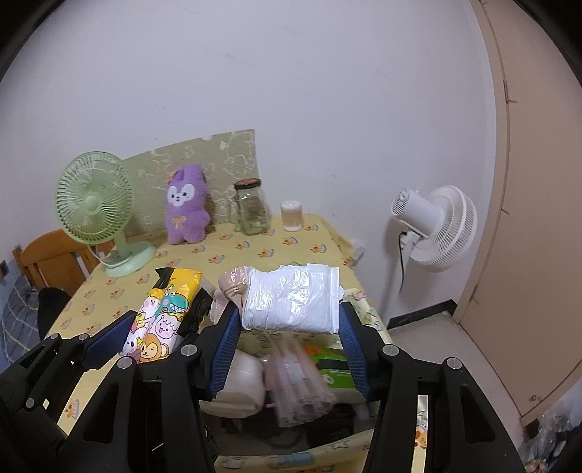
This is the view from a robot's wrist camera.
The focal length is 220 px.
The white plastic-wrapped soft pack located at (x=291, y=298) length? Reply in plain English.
The longest measurement of the white plastic-wrapped soft pack located at (x=291, y=298) is around 51 millimetres.
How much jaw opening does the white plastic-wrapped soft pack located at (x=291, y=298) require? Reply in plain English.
The breadth of the white plastic-wrapped soft pack located at (x=291, y=298) is about 35 millimetres.
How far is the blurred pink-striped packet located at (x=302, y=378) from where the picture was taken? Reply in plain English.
The photo places the blurred pink-striped packet located at (x=302, y=378) at a depth of 163 millimetres.
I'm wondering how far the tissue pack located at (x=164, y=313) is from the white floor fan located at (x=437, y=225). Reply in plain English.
A string stretched from the white floor fan located at (x=437, y=225) to the tissue pack located at (x=164, y=313) would measure 696 millimetres.
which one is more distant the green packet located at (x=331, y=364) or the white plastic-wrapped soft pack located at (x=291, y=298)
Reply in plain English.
Of the green packet located at (x=331, y=364) and the white plastic-wrapped soft pack located at (x=291, y=298), the one sitting further away is the green packet.
